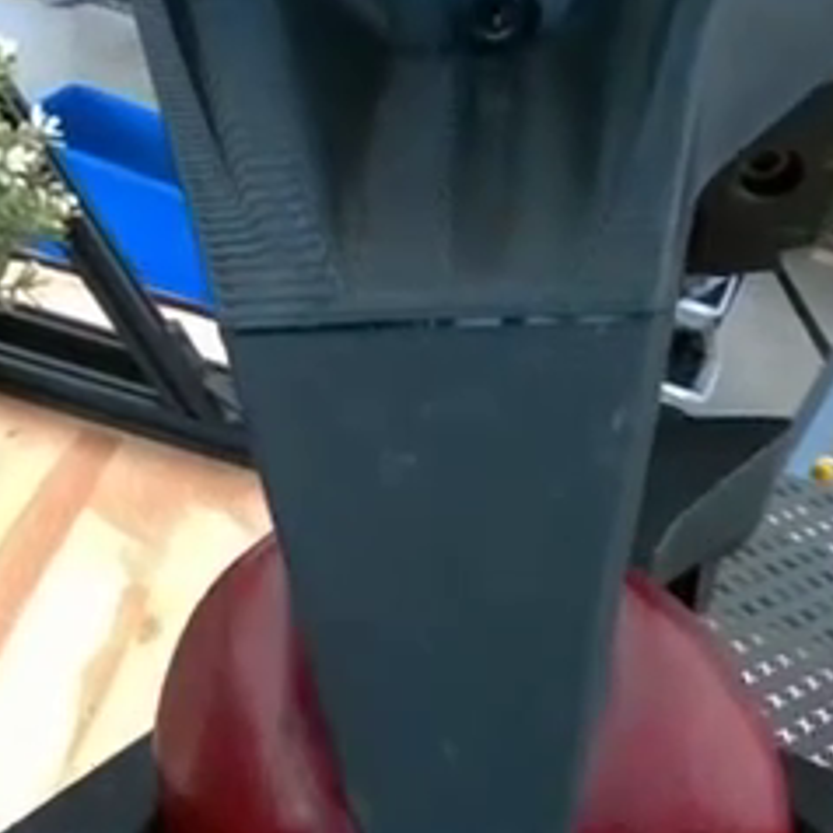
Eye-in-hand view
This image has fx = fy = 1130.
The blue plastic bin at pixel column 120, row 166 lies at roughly 237.2 cm from the camera.
